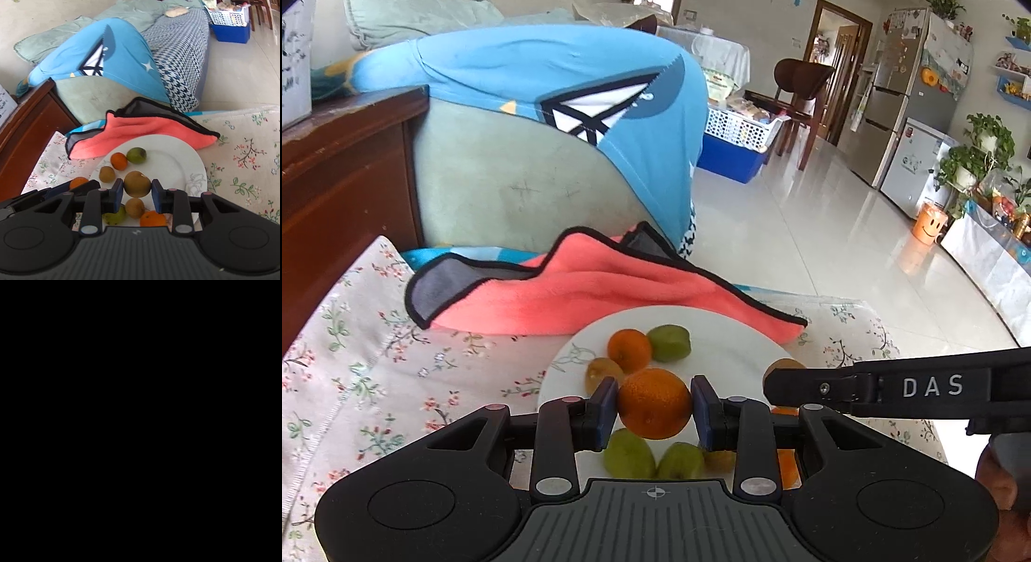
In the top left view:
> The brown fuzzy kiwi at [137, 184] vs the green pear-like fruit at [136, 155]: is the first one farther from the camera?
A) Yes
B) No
B
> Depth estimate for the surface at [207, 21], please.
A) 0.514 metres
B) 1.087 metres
B
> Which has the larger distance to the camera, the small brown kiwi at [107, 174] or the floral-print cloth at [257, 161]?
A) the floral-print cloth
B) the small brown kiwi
B
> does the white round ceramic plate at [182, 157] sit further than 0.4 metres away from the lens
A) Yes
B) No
B
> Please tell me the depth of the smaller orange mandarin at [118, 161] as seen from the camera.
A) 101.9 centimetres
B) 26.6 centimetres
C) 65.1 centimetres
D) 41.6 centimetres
B
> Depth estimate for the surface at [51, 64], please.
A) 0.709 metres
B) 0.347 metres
B
